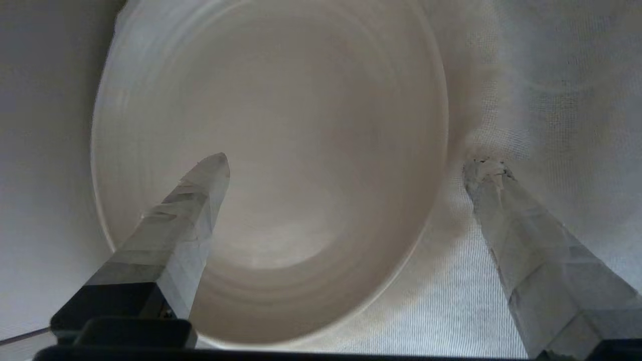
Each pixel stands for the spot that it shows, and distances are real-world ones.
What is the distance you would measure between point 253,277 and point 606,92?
165mm

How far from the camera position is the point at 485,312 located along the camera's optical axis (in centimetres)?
12.2

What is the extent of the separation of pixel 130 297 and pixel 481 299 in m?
0.116

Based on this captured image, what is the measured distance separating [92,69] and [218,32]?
108 mm

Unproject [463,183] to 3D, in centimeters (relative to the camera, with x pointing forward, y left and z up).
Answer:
(12.4, -5.4, -0.1)

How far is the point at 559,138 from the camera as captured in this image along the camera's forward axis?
0.112 meters

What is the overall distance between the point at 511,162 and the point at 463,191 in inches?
0.78

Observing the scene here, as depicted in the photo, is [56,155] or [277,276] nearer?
[277,276]

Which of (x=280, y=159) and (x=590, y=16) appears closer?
(x=590, y=16)

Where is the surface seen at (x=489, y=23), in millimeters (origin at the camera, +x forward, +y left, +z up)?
(127, -66, 63)

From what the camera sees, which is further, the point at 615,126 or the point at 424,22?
the point at 424,22

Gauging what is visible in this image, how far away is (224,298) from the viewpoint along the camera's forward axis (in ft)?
0.551

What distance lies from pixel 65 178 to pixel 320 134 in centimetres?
18.4

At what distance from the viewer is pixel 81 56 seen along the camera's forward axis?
0.711 ft

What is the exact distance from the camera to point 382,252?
0.456 ft

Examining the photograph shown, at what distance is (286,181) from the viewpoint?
0.537ft

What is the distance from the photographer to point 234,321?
160 millimetres

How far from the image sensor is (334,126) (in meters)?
0.152

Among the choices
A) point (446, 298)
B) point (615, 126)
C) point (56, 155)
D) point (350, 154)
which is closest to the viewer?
point (615, 126)

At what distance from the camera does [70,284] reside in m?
0.221

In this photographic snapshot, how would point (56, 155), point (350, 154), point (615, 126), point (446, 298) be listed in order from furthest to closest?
1. point (56, 155)
2. point (350, 154)
3. point (446, 298)
4. point (615, 126)

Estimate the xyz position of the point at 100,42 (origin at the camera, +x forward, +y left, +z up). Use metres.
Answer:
(0.226, 0.159, 0.099)

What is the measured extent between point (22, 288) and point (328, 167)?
209 mm
